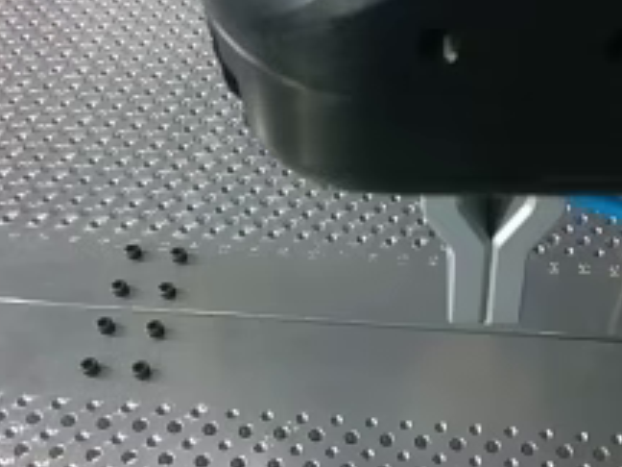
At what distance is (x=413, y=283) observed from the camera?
22.06 inches

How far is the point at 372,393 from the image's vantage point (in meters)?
0.508

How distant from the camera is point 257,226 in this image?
604 mm

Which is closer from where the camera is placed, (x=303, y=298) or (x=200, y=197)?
(x=303, y=298)

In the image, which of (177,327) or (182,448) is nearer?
(182,448)

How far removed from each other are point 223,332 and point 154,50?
299 millimetres

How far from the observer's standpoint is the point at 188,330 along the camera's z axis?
54.9 centimetres

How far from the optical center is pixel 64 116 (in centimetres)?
69.5

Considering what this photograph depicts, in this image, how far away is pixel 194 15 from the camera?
2.542 feet

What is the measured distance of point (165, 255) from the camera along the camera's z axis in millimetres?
592

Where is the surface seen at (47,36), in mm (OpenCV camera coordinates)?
(-216, -163, 766)

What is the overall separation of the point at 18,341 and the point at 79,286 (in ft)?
0.163

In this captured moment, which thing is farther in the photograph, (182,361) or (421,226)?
(421,226)

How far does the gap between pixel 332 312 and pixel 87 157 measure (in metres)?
0.232

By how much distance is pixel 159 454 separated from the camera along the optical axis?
0.494 m

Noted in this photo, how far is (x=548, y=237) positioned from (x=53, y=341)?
322 millimetres

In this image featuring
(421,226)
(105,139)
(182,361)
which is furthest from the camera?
(105,139)

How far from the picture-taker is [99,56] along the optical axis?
744 millimetres

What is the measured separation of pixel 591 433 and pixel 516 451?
45 millimetres

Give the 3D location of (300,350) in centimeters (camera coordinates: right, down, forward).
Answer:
(-0.6, 7.1, 53.2)

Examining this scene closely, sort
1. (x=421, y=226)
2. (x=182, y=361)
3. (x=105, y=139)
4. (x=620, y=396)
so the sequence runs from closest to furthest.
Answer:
(x=620, y=396)
(x=182, y=361)
(x=421, y=226)
(x=105, y=139)

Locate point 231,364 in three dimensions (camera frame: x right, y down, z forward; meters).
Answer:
(-0.047, 0.078, 0.530)

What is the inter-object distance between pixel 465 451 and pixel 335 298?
13.3 cm
